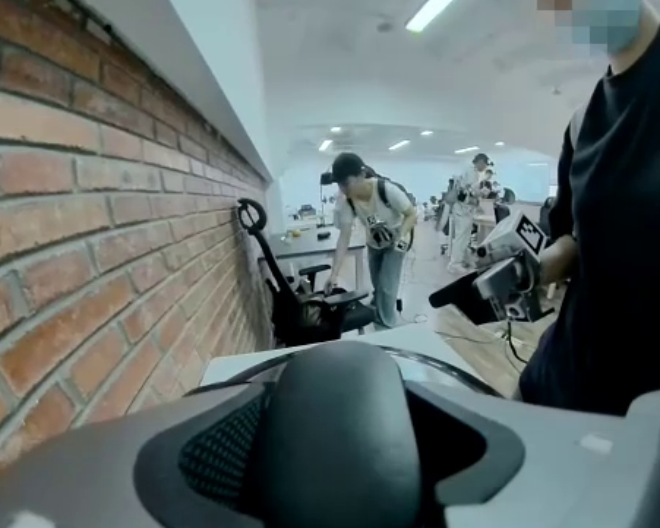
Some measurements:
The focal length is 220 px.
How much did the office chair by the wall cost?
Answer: Can't tell from the photo
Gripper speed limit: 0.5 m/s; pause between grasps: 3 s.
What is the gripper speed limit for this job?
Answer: 0.5 m/s
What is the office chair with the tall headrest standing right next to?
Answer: The brick wall
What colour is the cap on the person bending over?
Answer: Black
Pick the nearer of the point at column 316, row 106 and the spot at column 335, row 464.
Answer: spot at column 335, row 464
